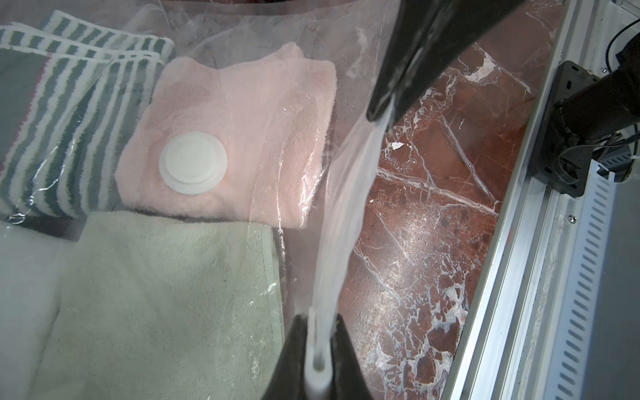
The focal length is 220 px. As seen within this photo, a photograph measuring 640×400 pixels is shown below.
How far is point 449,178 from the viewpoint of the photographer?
282 millimetres

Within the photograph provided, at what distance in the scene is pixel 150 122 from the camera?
0.199m

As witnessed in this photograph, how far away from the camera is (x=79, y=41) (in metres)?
0.233

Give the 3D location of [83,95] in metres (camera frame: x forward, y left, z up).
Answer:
(0.211, 0.223, 0.092)

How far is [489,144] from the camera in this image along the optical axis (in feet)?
0.990

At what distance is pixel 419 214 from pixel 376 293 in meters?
0.100

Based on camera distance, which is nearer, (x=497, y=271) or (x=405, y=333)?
(x=405, y=333)

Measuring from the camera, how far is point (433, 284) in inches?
9.76

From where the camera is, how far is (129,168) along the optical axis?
187mm

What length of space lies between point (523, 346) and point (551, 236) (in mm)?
130

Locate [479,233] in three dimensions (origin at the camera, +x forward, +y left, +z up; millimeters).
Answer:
(269, -193, -39)

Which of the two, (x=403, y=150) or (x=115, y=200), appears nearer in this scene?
(x=115, y=200)

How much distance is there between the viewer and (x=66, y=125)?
20.0cm

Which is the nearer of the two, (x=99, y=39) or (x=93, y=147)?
(x=93, y=147)

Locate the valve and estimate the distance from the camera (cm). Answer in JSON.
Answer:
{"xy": [193, 163], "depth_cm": 18.2}

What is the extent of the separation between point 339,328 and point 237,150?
6.48 inches

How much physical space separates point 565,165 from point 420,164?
0.194 metres

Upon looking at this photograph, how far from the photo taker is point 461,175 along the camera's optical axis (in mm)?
285
